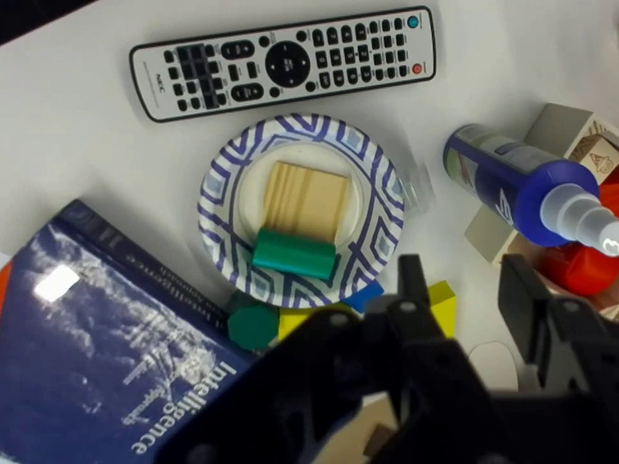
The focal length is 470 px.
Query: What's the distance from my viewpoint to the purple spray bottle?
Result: 0.281 meters or so.
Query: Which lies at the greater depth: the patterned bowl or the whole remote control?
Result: That would be the patterned bowl.
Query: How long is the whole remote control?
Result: close to 0.206 meters
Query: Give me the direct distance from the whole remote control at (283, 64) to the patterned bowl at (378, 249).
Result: Close to 0.153 meters.
